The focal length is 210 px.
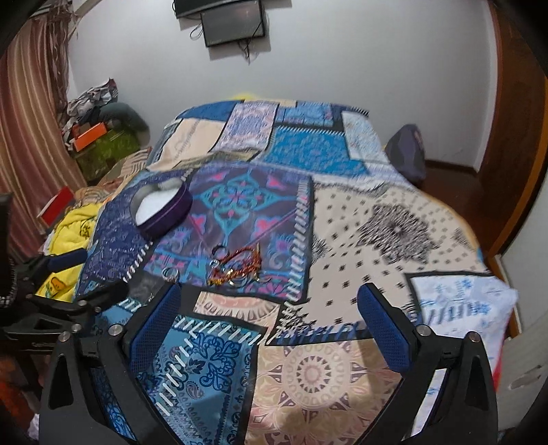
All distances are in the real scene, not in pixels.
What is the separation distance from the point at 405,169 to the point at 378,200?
115.1 centimetres

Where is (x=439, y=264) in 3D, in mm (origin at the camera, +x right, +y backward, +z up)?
(168, -153, -37)

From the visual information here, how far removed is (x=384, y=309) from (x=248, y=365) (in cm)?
13.1

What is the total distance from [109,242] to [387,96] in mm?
1643

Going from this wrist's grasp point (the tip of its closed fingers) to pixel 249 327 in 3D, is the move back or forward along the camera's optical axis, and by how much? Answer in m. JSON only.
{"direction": "forward", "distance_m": 0.055}

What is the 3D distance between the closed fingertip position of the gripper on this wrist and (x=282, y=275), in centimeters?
10.7

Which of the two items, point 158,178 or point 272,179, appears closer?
point 272,179

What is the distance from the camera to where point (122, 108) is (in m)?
1.170

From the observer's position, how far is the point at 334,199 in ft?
0.906

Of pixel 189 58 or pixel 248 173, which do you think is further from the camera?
pixel 189 58

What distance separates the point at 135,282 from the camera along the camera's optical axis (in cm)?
21.7

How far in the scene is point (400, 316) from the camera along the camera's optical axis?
0.075 meters

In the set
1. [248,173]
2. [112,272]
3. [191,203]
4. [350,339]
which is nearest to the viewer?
[350,339]

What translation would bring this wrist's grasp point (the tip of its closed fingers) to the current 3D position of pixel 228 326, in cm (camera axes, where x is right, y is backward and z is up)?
(-3.6, -4.8, -5.5)

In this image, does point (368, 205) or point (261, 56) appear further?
point (261, 56)

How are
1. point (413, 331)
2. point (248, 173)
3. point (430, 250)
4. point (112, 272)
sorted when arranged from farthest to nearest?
point (248, 173) > point (112, 272) > point (430, 250) > point (413, 331)

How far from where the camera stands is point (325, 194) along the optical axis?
283 mm

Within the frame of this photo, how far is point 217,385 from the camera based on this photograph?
13.9 centimetres

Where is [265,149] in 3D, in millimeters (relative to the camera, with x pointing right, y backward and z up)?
(-4, -559, 213)

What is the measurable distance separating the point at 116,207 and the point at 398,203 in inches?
18.62

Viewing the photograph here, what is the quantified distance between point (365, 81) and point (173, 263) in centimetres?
150.9

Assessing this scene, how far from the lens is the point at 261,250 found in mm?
252

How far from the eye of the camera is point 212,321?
18.2cm

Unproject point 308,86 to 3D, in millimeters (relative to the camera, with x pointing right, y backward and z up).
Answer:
(274, -1169, 929)

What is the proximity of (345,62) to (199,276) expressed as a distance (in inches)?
57.97

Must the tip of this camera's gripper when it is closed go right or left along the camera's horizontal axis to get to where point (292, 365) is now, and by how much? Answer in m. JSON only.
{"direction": "right", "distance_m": 0.019}

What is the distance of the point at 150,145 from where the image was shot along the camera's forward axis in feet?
5.227
